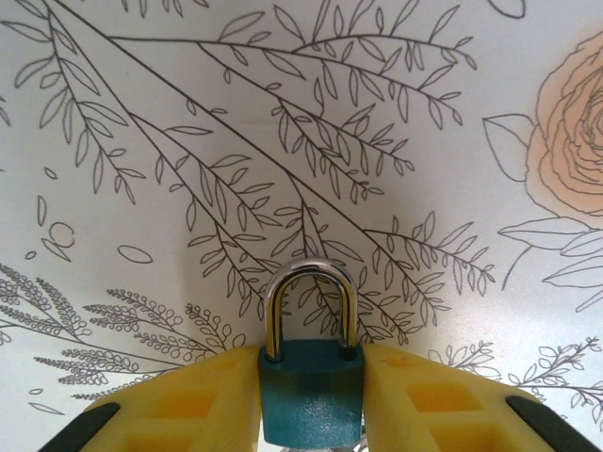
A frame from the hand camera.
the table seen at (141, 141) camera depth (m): 0.077
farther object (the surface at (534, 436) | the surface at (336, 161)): surface at (336, 161)
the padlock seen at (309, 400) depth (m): 0.084
